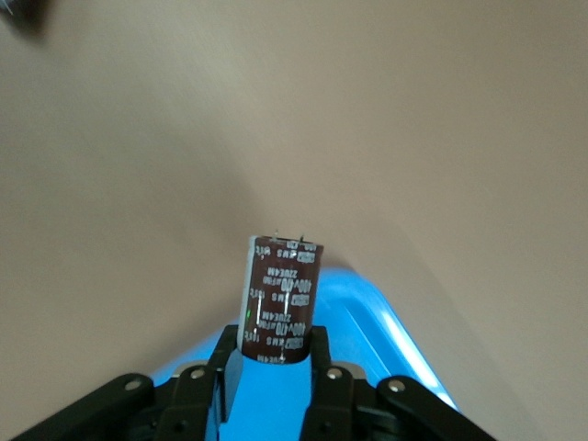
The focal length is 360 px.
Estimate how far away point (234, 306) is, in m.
0.26
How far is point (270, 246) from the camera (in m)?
0.14
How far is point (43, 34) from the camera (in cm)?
26.8
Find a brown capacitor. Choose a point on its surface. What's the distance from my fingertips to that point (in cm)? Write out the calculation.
Where the fingertips would meet: at (274, 359), depth ~ 16.4 cm
Brown capacitor: at (280, 296), depth ~ 13.4 cm
Forward = object depth - fingertip depth = 13.4 - 16.4 = -3.0 cm
Right of the fingertips ~ 0.4 cm
Down from the fingertips ~ -3.5 cm
Straight-line distance = sqrt(forward**2 + right**2 + down**2) = sqrt((-3.0)**2 + 0.4**2 + (-3.5)**2) = 4.6 cm
